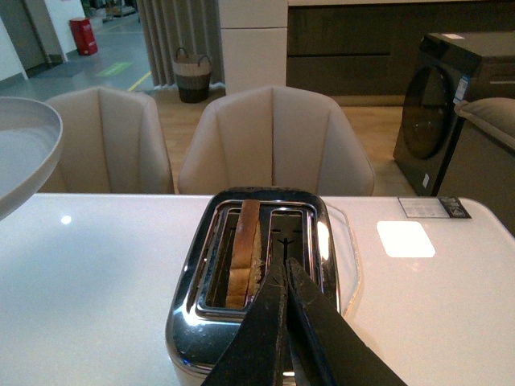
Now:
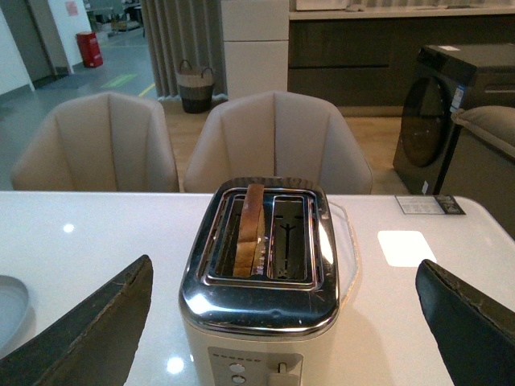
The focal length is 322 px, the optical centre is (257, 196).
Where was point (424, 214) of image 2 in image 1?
[428, 217]
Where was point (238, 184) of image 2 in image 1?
[232, 195]
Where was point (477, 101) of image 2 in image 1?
[482, 93]
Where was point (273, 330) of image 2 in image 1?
hidden
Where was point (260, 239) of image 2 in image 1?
[255, 262]
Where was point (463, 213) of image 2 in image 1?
[469, 217]
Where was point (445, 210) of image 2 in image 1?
[450, 213]
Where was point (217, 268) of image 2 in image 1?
[209, 294]
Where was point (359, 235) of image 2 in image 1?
[360, 240]
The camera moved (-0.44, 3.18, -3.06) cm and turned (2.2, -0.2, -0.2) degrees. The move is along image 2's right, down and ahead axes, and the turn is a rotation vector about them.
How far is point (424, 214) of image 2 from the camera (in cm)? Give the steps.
Match in image 1: (428, 217)
Lens distortion: small
Corrected for the turn = (428, 217) rotated by (-2.2, 0.2, 0.2) degrees = (430, 230)
Shift in y = 230 - 214 = 16 px
Pixels from centre = 230 - 196 = 34 px
Depth = (focal length * move down - pixels from centre * move ahead) / shift = (322 * 3.18 - 34 * (-3.06)) / 16 = (1023.96 - (-104.04)) / 16 = 1128 / 16 = 70.5 cm
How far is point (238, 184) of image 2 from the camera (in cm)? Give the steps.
Match in image 1: (232, 195)
Lens distortion: small
Corrected for the turn = (232, 195) rotated by (-2.2, 0.2, 0.2) degrees = (233, 207)
Shift in y = 207 - 184 = 23 px
Pixels from centre = 207 - 196 = 11 px
Depth = (focal length * move down - pixels from centre * move ahead) / shift = (322 * 3.18 - 11 * (-3.06)) / 23 = (1023.96 - (-33.66)) / 23 = 1057.62 / 23 = 46.0 cm
